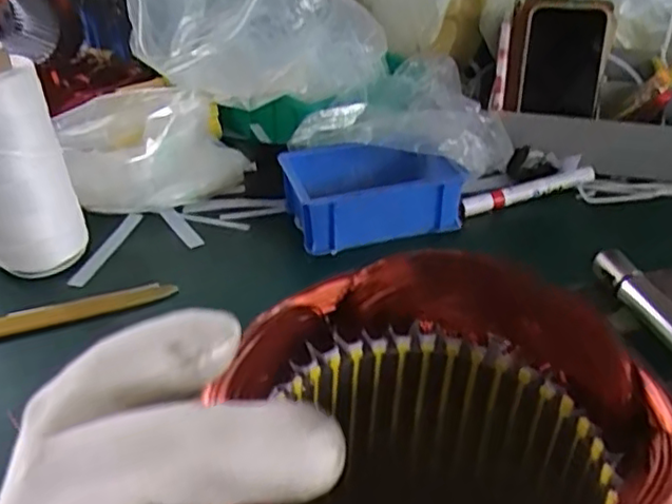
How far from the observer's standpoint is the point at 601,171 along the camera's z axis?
0.67 metres

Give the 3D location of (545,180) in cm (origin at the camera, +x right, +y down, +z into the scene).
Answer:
(19.9, -6.7, 64.6)

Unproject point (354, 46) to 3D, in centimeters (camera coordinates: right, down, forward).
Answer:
(1.9, -20.1, 66.9)

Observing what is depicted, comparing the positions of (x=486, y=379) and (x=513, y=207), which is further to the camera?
(x=513, y=207)

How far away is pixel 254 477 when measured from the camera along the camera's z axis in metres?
0.12

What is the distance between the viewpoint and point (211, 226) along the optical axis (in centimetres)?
63.0

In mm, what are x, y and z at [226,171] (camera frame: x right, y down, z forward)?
(-109, -80, 675)

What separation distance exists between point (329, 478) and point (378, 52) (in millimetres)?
600

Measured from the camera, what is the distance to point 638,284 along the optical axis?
457 mm

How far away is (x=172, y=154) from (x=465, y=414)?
42.5 cm

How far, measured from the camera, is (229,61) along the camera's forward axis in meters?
0.72

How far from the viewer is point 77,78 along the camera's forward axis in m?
0.82

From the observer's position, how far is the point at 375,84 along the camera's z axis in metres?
0.68

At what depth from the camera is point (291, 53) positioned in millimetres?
682

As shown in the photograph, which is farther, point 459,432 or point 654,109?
point 654,109

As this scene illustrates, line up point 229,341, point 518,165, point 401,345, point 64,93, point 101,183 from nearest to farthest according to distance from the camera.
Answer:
point 229,341
point 401,345
point 101,183
point 518,165
point 64,93

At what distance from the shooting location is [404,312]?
0.805 feet

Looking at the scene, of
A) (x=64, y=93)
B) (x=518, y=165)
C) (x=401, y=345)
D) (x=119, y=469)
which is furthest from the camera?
(x=64, y=93)

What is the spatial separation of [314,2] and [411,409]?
17.45 inches

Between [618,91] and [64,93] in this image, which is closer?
[618,91]

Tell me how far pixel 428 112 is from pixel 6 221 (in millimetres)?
367

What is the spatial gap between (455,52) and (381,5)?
0.10 meters

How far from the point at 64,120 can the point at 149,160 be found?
127mm
